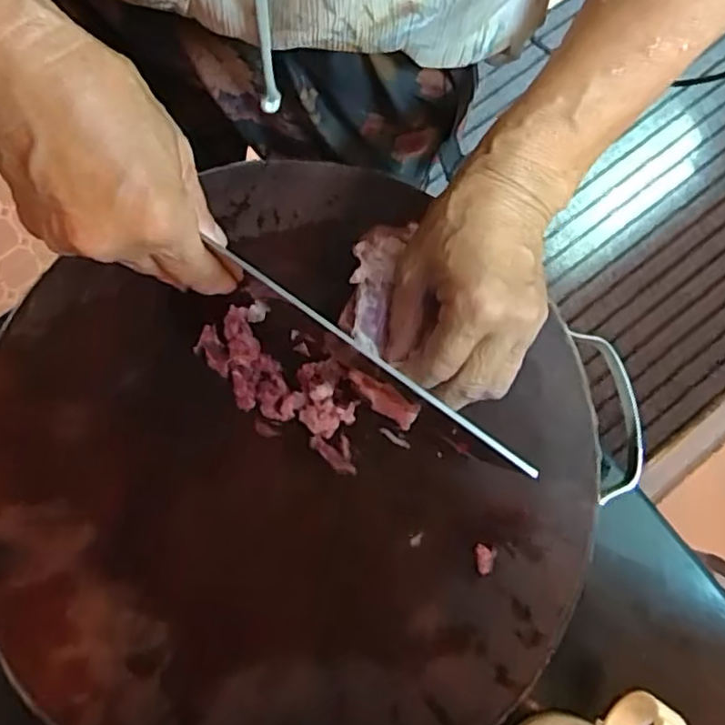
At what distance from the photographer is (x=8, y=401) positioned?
0.397 m

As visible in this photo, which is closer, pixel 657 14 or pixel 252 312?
pixel 657 14

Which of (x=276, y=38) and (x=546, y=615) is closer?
(x=276, y=38)

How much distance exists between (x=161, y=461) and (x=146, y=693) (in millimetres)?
122

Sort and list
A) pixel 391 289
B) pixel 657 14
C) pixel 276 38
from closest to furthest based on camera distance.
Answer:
pixel 276 38
pixel 657 14
pixel 391 289

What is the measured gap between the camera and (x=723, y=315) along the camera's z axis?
1245 mm

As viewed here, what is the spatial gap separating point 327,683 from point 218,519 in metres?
0.104

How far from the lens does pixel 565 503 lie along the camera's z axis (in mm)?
392

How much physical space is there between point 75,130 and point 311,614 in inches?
10.97

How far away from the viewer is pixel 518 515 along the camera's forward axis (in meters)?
0.393

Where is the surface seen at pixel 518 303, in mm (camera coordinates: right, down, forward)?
(75, -30, 315)

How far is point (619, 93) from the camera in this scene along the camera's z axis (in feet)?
1.025

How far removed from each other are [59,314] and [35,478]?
0.098 metres

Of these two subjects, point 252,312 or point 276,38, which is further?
point 252,312

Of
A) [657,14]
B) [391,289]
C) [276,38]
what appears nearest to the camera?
[276,38]

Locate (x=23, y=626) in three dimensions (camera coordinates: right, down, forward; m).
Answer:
(-0.188, 0.144, 0.379)

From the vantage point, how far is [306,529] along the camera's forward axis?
0.387 meters

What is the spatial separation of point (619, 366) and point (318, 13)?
28.5 centimetres

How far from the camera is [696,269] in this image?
4.121 feet

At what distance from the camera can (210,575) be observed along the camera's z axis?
0.386 metres

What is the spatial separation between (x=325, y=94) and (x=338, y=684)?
0.337 m

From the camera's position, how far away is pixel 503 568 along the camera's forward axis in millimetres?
390

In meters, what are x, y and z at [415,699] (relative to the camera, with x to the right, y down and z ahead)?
(0.028, 0.179, 0.379)
